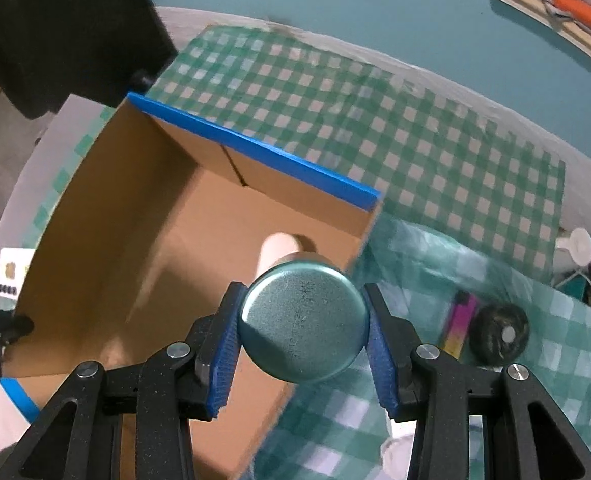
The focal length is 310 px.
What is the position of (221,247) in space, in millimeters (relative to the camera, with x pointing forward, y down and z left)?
(292, 7, 70)

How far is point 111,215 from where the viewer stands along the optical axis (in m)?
0.25

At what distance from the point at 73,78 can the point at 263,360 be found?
1039 millimetres

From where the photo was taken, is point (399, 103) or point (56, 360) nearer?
point (56, 360)

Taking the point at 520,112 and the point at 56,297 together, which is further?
the point at 520,112

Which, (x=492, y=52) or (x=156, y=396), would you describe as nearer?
(x=156, y=396)

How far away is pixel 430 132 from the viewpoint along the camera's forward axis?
0.67 m

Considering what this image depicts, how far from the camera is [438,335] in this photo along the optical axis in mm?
257

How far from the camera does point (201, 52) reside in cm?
83.2

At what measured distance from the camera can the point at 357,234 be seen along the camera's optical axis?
27.2 centimetres

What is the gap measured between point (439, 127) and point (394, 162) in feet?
0.51

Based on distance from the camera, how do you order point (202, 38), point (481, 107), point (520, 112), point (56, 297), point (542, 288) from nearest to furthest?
point (56, 297), point (542, 288), point (520, 112), point (481, 107), point (202, 38)

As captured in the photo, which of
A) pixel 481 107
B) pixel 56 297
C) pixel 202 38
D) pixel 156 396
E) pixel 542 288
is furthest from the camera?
pixel 202 38

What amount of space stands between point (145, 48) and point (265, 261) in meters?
1.08

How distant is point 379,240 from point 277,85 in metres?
0.66

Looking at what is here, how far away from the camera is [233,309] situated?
0.324ft

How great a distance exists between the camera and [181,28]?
31.14 inches

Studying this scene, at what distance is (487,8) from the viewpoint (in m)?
0.36

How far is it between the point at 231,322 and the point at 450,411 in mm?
67

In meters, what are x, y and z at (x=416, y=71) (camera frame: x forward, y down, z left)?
(0.620, -0.389, -0.284)

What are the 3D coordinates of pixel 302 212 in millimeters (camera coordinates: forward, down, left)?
(287, -25, -6)

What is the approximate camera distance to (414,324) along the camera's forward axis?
0.859ft

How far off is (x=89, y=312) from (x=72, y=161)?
0.24 metres
